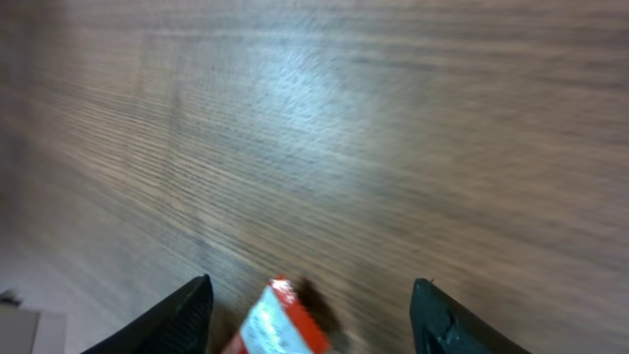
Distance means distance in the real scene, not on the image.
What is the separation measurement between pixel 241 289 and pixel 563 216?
0.134 m

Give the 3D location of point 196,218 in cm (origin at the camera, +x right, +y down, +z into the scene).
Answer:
(-6.2, 2.3, 17.2)

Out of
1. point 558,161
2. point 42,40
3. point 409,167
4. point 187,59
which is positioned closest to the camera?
point 558,161

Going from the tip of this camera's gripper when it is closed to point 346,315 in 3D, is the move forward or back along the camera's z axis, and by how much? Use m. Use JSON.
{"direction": "forward", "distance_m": 0.035}

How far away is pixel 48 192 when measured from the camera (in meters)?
0.255

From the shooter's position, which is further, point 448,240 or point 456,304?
point 448,240

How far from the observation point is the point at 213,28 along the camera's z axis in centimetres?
16.6

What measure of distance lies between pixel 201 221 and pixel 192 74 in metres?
0.080

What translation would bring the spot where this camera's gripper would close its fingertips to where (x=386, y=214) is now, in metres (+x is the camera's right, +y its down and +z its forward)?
(0.029, -0.020, 0.027)

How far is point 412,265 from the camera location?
0.383 ft

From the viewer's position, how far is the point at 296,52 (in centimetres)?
14.1

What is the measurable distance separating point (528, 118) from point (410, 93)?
0.126 ft

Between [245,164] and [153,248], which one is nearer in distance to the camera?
[245,164]

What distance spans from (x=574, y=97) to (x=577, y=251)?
1.79 inches

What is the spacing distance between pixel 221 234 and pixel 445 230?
107 millimetres

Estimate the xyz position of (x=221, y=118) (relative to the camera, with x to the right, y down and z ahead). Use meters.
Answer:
(-0.046, -0.030, 0.163)

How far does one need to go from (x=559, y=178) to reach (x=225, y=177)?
13.6 centimetres

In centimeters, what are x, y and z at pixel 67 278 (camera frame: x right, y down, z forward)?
(-18.7, 7.8, 24.1)

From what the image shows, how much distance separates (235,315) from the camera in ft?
0.519

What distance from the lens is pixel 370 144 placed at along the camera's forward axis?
0.408 feet

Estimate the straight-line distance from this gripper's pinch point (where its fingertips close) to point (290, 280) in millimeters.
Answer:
50

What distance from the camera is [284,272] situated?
14.4cm

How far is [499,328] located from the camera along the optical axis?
0.103 metres

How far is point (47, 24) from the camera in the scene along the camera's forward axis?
0.256m

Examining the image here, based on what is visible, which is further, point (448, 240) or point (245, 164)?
point (245, 164)

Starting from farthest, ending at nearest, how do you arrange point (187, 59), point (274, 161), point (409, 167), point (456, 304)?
1. point (187, 59)
2. point (274, 161)
3. point (409, 167)
4. point (456, 304)

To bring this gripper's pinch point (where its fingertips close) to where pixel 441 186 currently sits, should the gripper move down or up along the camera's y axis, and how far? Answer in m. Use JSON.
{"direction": "up", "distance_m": 0.031}
